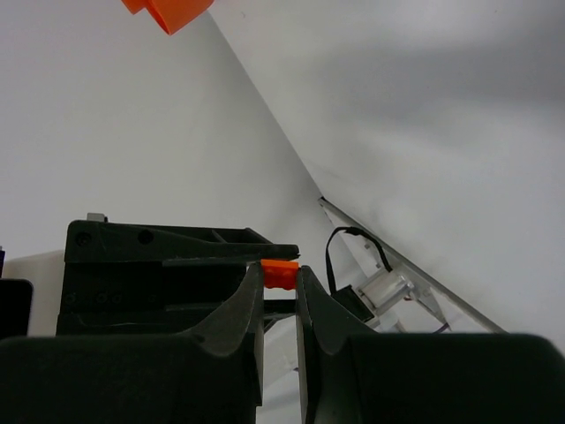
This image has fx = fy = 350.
[request] How far is the spot at pixel column 392, row 283 from where the picture was taken?
[reply] 612 mm.
[request] How far is the spot at pixel column 98, row 46 from where the picture was taken?
[reply] 653 mm.
[request] How far is the spot at pixel column 114, row 321 from where the picture was taken?
[reply] 171 mm.
